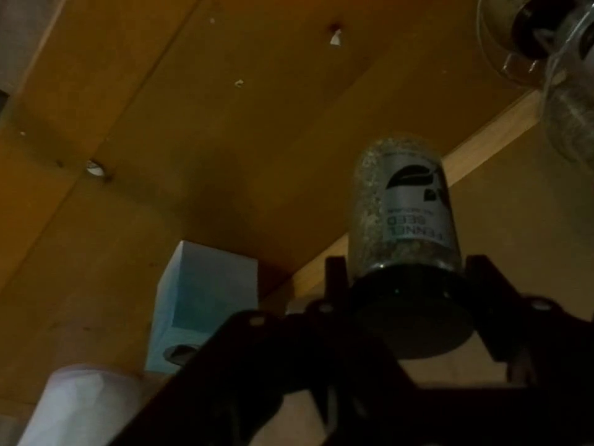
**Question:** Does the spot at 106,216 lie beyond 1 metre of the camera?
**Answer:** No.

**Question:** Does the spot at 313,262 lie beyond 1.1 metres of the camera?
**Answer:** No.

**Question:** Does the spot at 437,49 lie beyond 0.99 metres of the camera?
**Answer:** No.

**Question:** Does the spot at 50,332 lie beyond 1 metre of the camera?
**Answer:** No.

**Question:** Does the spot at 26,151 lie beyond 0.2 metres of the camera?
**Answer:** Yes.

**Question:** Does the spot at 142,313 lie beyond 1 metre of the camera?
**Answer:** No.

